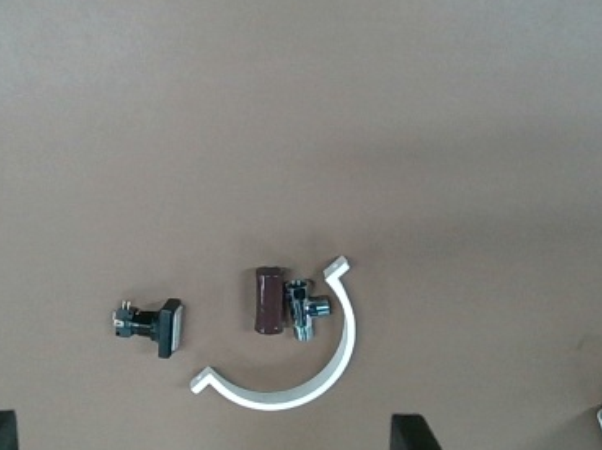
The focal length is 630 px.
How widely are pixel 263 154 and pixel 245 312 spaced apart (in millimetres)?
158

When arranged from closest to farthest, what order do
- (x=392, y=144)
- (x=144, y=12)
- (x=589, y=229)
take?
1. (x=144, y=12)
2. (x=392, y=144)
3. (x=589, y=229)

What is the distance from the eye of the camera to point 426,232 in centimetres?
63.3

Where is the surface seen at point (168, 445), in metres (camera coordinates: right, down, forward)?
(-0.138, 0.230, 0.651)

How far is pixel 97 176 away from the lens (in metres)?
0.58

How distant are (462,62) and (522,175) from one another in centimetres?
12.6

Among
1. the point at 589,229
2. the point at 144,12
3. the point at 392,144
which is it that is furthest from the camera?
the point at 589,229

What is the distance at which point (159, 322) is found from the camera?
1.959 ft

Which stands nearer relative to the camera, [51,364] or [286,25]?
[286,25]

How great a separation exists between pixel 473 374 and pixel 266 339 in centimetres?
21.9

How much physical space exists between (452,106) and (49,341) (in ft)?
1.49

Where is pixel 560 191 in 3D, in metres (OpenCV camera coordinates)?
(0.252, -0.033, 0.641)

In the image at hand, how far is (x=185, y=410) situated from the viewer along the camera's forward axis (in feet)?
2.11

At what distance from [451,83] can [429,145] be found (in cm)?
6.0

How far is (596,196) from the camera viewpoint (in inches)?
25.48

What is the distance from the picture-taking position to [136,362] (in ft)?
2.06

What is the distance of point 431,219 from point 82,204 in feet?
1.11

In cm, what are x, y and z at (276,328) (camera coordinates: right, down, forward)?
(-2.5, 9.9, 61.1)

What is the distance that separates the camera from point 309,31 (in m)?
0.57

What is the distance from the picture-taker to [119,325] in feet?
1.97

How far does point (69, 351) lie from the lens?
61.5 centimetres

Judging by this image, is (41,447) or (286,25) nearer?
(286,25)

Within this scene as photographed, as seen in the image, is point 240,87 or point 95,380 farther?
point 95,380
